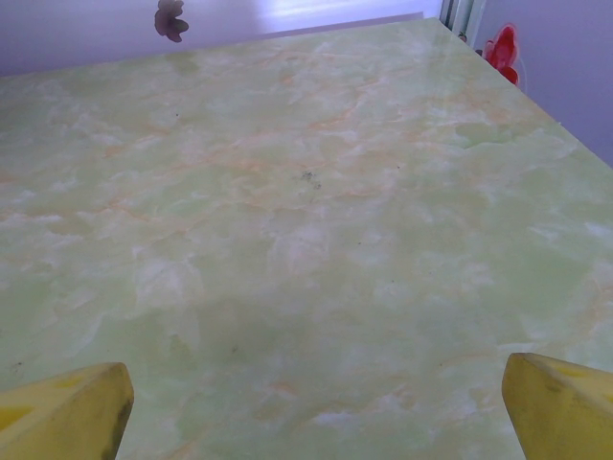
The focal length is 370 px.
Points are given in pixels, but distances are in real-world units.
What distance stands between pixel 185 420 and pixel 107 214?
137mm

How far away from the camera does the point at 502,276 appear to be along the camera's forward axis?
186 millimetres

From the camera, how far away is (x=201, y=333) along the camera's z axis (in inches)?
6.80

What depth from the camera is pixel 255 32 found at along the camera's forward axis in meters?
0.399

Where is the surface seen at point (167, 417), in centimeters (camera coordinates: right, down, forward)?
(-5.7, 7.5, 14.9)

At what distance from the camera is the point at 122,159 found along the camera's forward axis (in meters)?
0.261

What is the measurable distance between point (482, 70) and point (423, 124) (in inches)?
4.09

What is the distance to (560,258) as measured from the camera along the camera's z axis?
0.192m

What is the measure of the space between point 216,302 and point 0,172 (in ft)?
0.657

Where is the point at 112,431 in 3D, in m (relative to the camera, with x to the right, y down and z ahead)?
(-0.046, 0.047, 0.087)

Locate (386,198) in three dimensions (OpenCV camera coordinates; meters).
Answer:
(0.047, -0.019, 0.225)

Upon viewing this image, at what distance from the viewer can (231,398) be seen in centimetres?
15.3

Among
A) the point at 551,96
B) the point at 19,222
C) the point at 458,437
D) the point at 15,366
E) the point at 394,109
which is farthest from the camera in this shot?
the point at 551,96

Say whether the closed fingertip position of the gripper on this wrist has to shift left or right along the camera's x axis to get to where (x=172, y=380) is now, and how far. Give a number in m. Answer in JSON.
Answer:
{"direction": "left", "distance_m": 0.060}

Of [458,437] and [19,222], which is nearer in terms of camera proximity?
[458,437]

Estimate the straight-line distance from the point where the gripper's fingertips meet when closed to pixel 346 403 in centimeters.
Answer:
6.7

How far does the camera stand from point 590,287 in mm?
179

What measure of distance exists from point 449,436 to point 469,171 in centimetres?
16.0

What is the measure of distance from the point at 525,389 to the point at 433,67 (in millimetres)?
312

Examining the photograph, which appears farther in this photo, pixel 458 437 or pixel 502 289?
pixel 502 289

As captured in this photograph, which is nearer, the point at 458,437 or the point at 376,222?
the point at 458,437

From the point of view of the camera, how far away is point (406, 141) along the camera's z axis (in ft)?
0.858

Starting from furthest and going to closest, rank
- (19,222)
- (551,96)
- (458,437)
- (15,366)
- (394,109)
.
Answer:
(551,96) → (394,109) → (19,222) → (15,366) → (458,437)

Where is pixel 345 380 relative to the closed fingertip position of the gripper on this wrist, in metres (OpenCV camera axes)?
(0.013, 0.026, 0.063)

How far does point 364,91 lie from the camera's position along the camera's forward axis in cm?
30.7

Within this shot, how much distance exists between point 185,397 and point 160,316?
42 millimetres

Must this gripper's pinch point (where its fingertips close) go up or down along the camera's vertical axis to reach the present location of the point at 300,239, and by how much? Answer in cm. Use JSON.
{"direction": "up", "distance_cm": 3.2}
